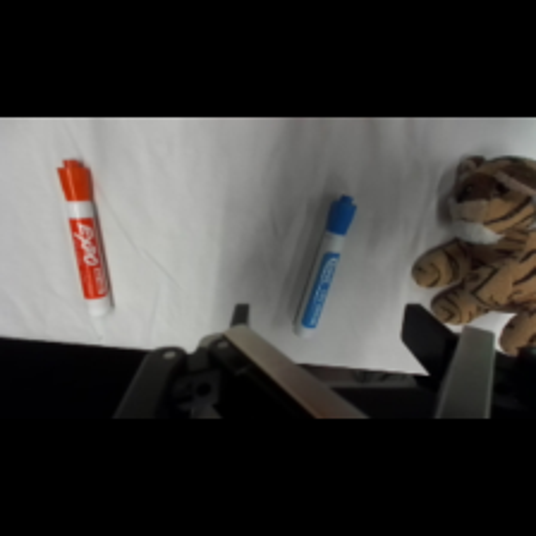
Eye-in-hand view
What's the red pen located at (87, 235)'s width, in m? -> 0.020 m.
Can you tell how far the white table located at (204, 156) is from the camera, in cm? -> 21.9 cm.
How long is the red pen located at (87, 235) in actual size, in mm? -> 127 mm.
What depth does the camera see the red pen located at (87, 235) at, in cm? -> 22.4 cm.
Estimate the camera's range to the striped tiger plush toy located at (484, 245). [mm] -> 204 mm.
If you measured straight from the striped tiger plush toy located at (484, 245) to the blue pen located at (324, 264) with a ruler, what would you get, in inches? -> 4.4 in.
